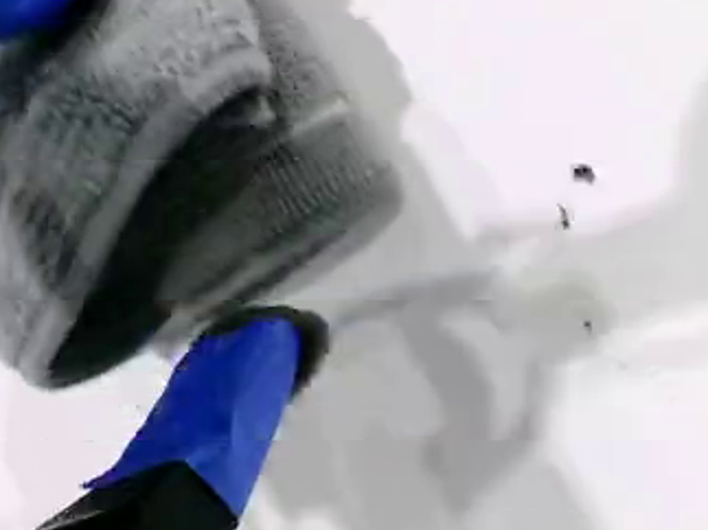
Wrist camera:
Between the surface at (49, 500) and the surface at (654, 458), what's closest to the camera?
The surface at (654, 458)

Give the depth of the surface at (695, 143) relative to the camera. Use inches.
Approximately 6.0 in

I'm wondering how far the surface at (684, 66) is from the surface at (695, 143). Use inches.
Approximately 0.5 in

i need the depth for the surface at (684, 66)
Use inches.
Approximately 5.9 in

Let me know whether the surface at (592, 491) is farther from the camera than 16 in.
No

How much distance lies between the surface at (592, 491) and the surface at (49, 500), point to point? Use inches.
Approximately 4.4 in

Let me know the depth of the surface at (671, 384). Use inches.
Approximately 6.4 in

